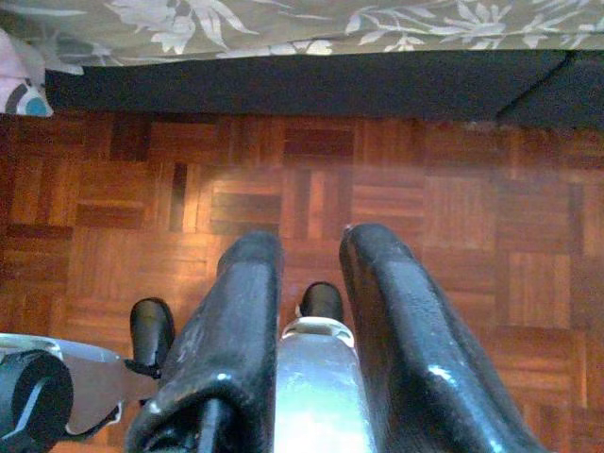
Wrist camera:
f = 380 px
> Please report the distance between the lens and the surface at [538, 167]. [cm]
Its depth is about 69.6 centimetres.
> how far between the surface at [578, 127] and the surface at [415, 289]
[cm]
~82.2 centimetres
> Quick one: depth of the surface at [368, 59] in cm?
Roughly 48.7 centimetres from the viewpoint.
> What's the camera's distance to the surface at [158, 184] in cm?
That's 72.5 centimetres.
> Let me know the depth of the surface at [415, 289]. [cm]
Maybe 6.5 centimetres.
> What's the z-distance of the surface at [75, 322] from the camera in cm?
Maybe 71.5 centimetres.
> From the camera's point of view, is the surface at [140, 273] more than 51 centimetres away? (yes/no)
yes
